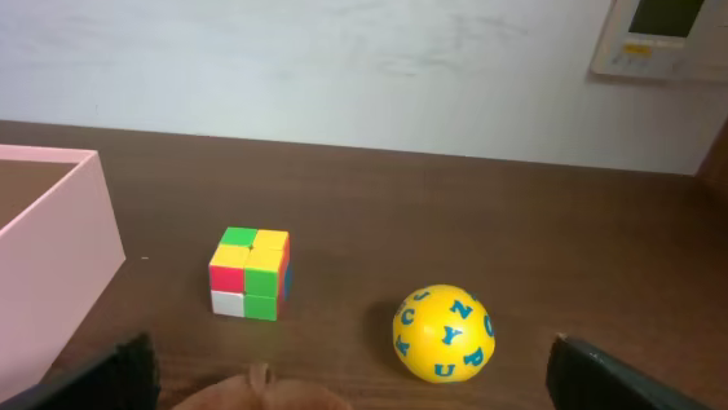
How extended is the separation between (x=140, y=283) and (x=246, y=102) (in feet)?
1.071

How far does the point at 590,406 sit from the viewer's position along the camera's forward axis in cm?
8.1

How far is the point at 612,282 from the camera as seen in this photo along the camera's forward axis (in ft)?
1.333

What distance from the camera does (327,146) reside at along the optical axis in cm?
61.9

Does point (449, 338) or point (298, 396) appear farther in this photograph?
point (449, 338)

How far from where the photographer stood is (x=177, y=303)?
328 mm

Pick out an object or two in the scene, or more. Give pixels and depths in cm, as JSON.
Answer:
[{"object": "plush", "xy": [265, 408], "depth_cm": 19.4}, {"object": "cube", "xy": [251, 272], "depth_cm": 29.6}, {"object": "wall controller", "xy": [667, 22], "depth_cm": 53.3}]

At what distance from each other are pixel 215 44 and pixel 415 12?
266mm

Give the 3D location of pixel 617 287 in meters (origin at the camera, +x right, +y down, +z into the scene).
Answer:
(0.242, 0.079, 0.401)

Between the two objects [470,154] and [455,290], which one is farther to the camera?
[470,154]

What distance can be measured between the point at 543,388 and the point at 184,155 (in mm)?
483

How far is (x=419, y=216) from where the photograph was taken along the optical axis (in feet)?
1.555

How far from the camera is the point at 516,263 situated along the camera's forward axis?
417 mm

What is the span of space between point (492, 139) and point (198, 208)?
421 mm

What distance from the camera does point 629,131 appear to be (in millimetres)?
619

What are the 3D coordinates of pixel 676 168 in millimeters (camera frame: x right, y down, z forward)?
(487, -56, 653)

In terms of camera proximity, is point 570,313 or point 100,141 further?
point 100,141

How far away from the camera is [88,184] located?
30.1 cm
